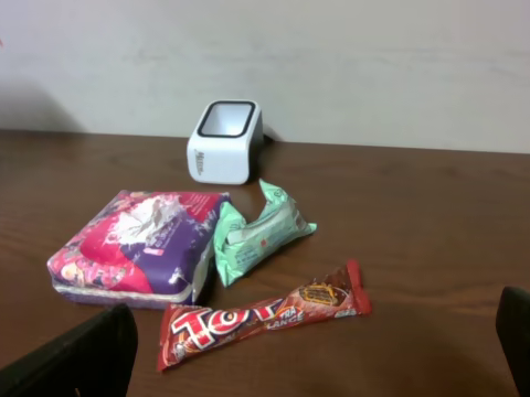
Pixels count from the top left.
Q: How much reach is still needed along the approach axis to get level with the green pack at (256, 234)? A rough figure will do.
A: 21 centimetres
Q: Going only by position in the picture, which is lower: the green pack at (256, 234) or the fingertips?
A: The fingertips
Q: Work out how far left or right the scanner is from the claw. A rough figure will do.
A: Left: 11 centimetres
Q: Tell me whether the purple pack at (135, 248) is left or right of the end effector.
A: Left
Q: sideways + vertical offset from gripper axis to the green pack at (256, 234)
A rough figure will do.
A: Left: 5 centimetres; down: 10 centimetres
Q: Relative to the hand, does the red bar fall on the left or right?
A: Left
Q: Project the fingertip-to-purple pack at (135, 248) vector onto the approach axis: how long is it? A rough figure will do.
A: 18 centimetres
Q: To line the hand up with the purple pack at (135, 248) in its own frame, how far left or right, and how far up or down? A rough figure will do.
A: Left: 14 centimetres; down: 9 centimetres
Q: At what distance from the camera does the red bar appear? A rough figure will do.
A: 28 centimetres
